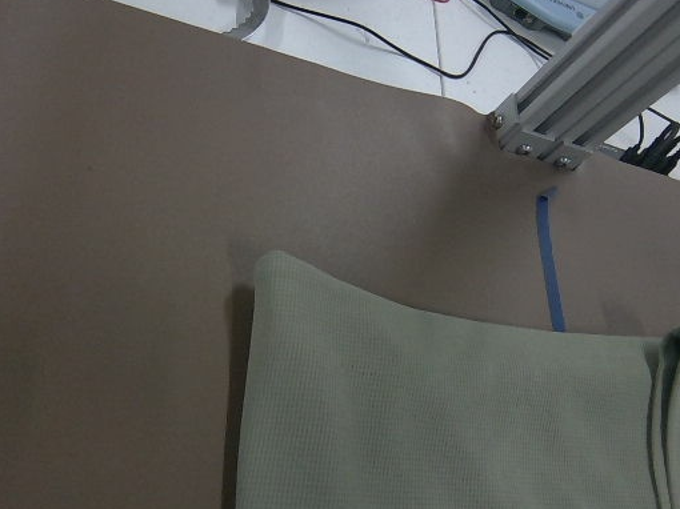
<question>From the camera's point of view, is the spot at pixel (254, 255) more than 200mm away? Return a boolean.</question>
<answer>True</answer>
<question>in the picture how much farther away the spot at pixel (512, 364) is than the spot at pixel (102, 428)</question>
<answer>Estimated 102mm.</answer>
<question>Depth to the spot at pixel (56, 429), please.</question>
<answer>About 243mm from the camera.</answer>
<question>Where along the depth axis is the spot at pixel (644, 335), counting from the camera?</question>
<answer>Estimated at 409mm.</answer>
